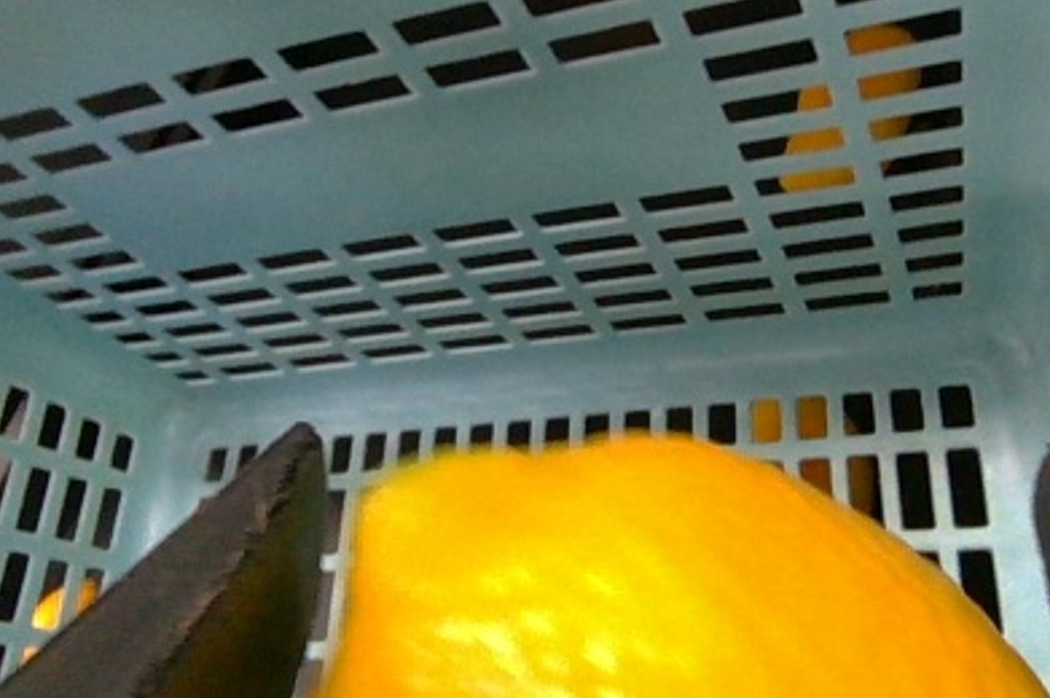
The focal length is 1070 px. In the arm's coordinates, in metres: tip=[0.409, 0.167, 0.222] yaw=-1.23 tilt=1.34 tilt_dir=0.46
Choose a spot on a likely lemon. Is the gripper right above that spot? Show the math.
Likely lemon: at (635, 648)
Going straight down, the gripper lands at: (670, 469)
Error right in the picture ≈ 0.002 m
Error up in the picture ≈ -0.022 m
Picture right, in the arm's axes = (cos(yaw), sin(yaw)) = (cos(-1.23), sin(-1.23)) = (0.334, -0.942)
Picture up, in the arm's axes = (-sin(yaw), cos(yaw)) = (0.942, 0.334)
Move = error right · picture right + error up · picture up = 0.002 · (0.334, -0.942) + (-0.022) · (0.942, 0.334) = (-0.020, -0.009) m
New position = tip + move = (0.409, 0.167) + (-0.020, -0.009) = (0.389, 0.158) m
Length of the move = √((-0.020)² + (-0.009)²) = 0.022 m
Lined up (within 0.02 m)? 0.022 ≥ 0.02, so no
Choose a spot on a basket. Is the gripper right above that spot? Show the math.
Basket: at (248, 143)
Going straight down, the gripper lands at: (670, 469)
Error right in the picture ≈ -0.119 m
Error up in the picture ≈ 0.145 m
Picture right, in the arm's axes = (cos(yaw), sin(yaw)) = (cos(-1.23), sin(-1.23)) = (0.334, -0.942)
Picture up, in the arm's axes = (-sin(yaw), cos(yaw)) = (0.942, 0.334)
Move = error right · picture right + error up · picture up = -0.119 · (0.334, -0.942) + 0.145 · (0.942, 0.334) = (0.097, 0.161) m
New position = tip + move = (0.409, 0.167) + (0.097, 0.161) = (0.506, 0.328) m
Length of the move = √(0.097² + 0.161²) = 0.188 m
Lined up (within 0.02 m)? 0.188 ≥ 0.02, so no
